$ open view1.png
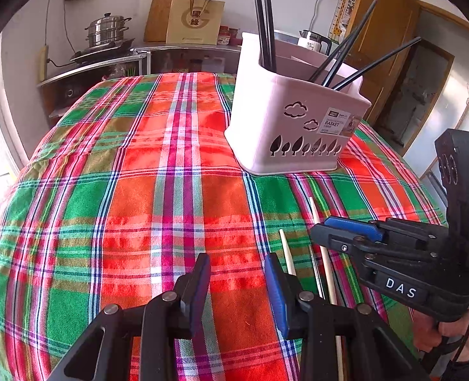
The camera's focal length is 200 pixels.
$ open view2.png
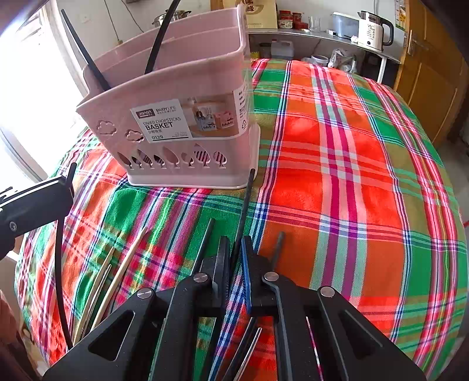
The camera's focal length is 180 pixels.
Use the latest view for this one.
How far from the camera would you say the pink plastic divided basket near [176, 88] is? Around 3.3 inches
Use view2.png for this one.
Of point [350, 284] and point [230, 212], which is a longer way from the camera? Point [230, 212]
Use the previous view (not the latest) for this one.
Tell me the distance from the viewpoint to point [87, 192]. Around 6.1 inches
